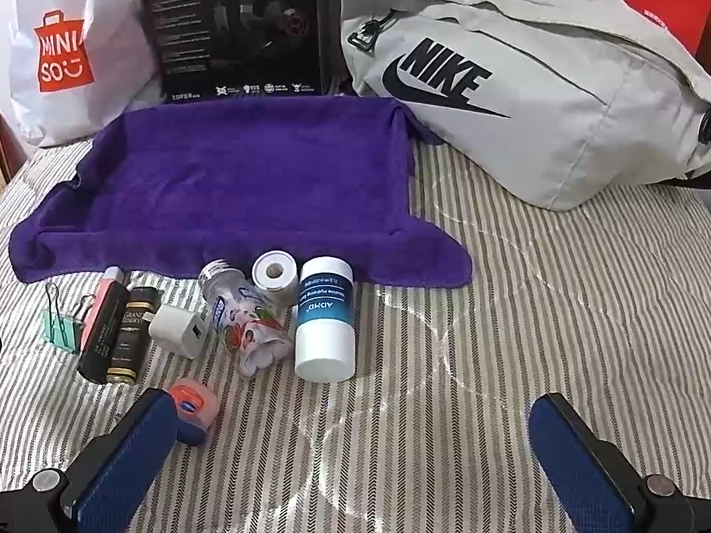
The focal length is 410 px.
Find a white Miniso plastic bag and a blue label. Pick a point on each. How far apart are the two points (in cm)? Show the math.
White Miniso plastic bag: pixel (78, 46), depth ≈ 33.5 cm
Blue label: pixel (325, 295), depth ≈ 25.2 cm
Difference across the image ≈ 39.6 cm
Depth difference = 33.5 - 25.2 = 8.3 cm
Distance = √(difference across the image² + depth difference²) = √(39.6² + 8.3²) = 40.5 cm
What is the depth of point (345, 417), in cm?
23.7
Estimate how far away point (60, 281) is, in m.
0.31
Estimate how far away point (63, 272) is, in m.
0.31
